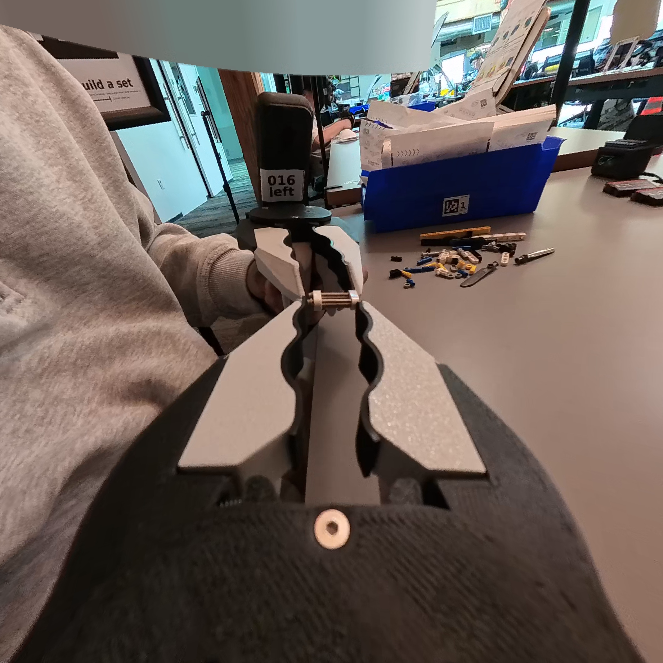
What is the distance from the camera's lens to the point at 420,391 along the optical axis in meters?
0.083

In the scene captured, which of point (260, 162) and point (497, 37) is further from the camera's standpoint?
point (497, 37)

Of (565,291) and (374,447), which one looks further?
(565,291)

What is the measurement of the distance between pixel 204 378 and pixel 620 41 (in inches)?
126.47

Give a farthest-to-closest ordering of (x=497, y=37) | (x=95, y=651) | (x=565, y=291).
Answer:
(x=497, y=37), (x=565, y=291), (x=95, y=651)

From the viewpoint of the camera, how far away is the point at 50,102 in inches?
8.06

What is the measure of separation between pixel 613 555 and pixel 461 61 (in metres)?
6.609

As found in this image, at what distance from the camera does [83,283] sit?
0.194 m

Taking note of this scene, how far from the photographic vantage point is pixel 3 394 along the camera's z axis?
0.133 m

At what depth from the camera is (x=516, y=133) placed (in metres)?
0.401

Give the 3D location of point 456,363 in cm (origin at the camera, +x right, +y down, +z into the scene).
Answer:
(10.8, 2.7, 24.9)

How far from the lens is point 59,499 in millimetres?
132

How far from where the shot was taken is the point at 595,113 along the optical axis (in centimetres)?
239.2

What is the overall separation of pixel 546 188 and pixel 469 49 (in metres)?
6.149

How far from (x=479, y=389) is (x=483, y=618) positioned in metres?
0.206

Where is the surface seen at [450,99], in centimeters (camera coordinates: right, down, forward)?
(167.1, -324.7, 402.7)

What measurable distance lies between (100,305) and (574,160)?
0.898 metres

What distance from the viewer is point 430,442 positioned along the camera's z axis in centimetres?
6.9

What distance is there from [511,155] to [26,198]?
0.534m

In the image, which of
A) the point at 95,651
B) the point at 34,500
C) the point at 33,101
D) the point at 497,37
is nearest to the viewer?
the point at 95,651

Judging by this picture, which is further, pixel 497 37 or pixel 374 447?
pixel 497 37

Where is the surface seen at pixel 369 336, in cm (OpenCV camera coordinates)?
(1.4, 0.2, 10.6)

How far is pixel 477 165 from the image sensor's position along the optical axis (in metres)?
0.429
